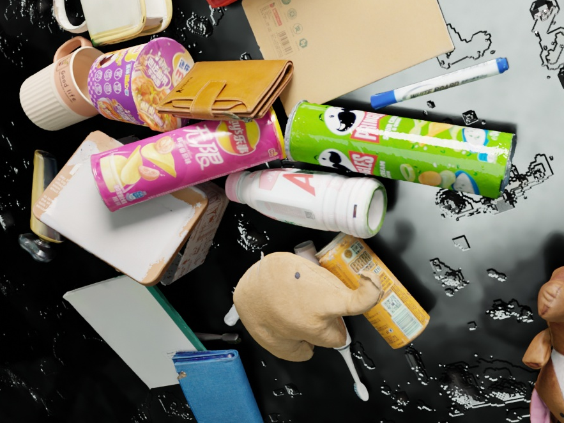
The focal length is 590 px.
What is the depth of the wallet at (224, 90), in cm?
66.5
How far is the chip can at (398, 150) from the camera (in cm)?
62.9
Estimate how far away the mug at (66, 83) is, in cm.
77.7
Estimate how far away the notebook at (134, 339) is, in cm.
83.8
